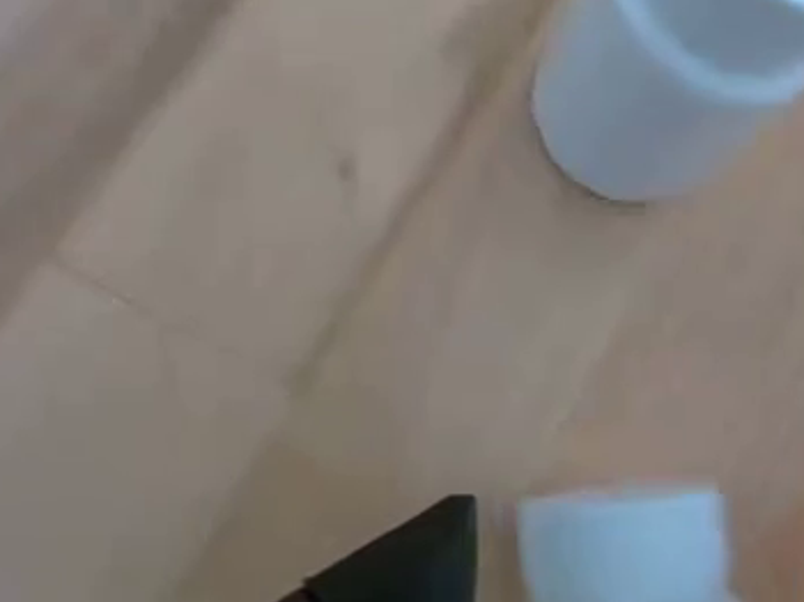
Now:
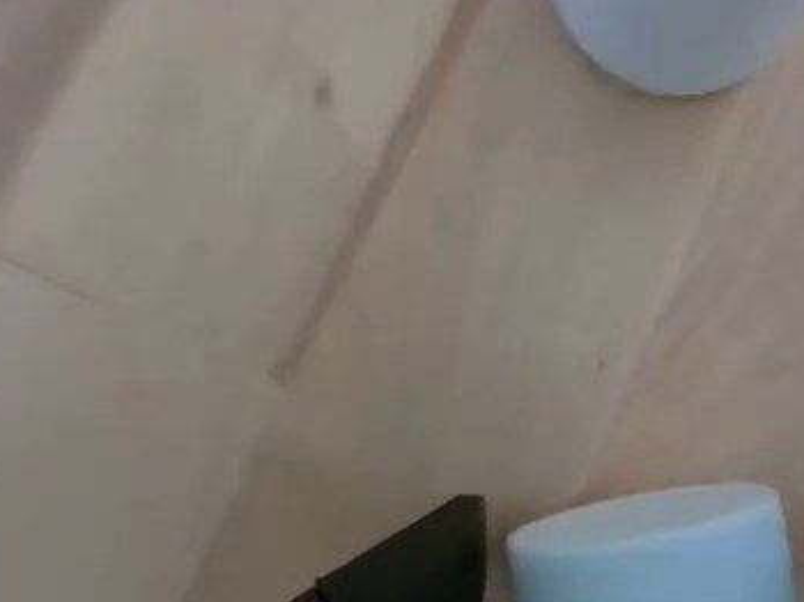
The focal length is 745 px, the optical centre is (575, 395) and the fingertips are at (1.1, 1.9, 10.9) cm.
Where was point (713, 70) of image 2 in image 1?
[655, 185]
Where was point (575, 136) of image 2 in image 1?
[541, 223]
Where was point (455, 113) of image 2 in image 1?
[450, 195]
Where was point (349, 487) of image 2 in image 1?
[341, 481]
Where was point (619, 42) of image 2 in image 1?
[588, 155]
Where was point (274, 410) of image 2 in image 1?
[283, 416]
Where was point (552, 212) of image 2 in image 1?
[519, 277]
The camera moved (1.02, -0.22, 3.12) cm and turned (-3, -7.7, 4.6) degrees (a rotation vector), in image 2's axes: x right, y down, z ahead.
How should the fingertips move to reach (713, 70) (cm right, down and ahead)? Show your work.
Same point in image 1: (655, 185)
Lens distortion: small
Corrected for the turn = (655, 185) rotated by (3, 7.7, -4.6) degrees = (741, 127)
Disparity in y = 127 - 70 = 57 px
Pixels from centre = 127 - 395 = -268 px
Depth = (focal length * move down - pixels from centre * move ahead) / disparity = (745 * (-0.22) - (-268) * 3.12) / 57 = (-163.9 - (-836.16)) / 57 = 672.26 / 57 = 11.8 cm
Right of the camera = (x - centre x) * depth / focal length = (713 - 575) * 11.8 / 745 = 2.2 cm
Down from the camera = (y - centre y) * depth / focal length = (70 - 395) * 11.8 / 745 = -5.1 cm
From the fingertips = (right, down, depth) - fingertips = (2.2, -5.1, 11.8) - (1.1, 1.9, 10.9) = (1.1, -7.0, 0.9) cm
Is that point where the fingertips would close? no
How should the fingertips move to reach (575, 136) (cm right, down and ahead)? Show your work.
Same point in image 1: (541, 223)
Lens distortion: small
Corrected for the turn = (541, 223) rotated by (3, 7.7, -4.6) degrees = (626, 180)
Disparity in x = 626 - 575 = 51 px
Pixels from centre = 626 - 575 = 51 px
Depth = (focal length * move right - pixels from centre * move ahead) / disparity = (745 * 1.02 - 51 * 3.12) / 51 = (759.9 - 159.12) / 51 = 600.78 / 51 = 11.8 cm
Right of the camera = (x - centre x) * depth / focal length = (575 - 575) * 11.8 / 745 = 0.0 cm
Down from the camera = (y - centre y) * depth / focal length = (136 - 395) * 11.8 / 745 = -4.1 cm
From the fingertips = (right, down, depth) - fingertips = (0.0, -4.1, 11.8) - (1.1, 1.9, 10.9) = (-1.1, -6.0, 0.9) cm
Is that point where the fingertips would close? no
